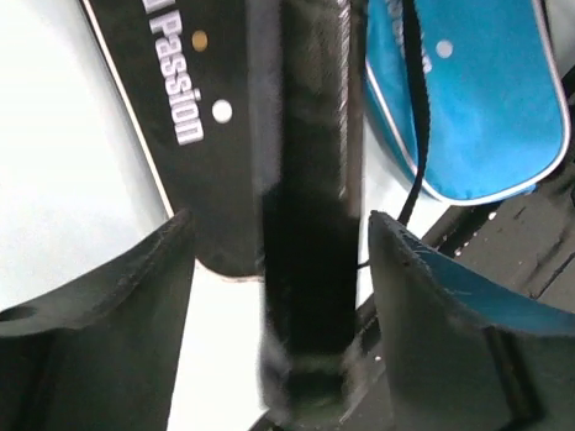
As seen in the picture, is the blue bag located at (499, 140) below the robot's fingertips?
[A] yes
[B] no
B
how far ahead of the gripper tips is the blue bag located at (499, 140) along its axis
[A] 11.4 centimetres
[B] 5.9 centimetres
A
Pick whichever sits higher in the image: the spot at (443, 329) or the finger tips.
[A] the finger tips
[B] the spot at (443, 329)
A
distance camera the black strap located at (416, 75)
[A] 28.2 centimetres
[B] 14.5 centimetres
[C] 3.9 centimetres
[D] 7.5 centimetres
A
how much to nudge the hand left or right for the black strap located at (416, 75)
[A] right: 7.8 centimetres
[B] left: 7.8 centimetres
A
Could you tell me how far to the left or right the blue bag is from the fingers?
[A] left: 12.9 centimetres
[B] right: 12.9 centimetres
B
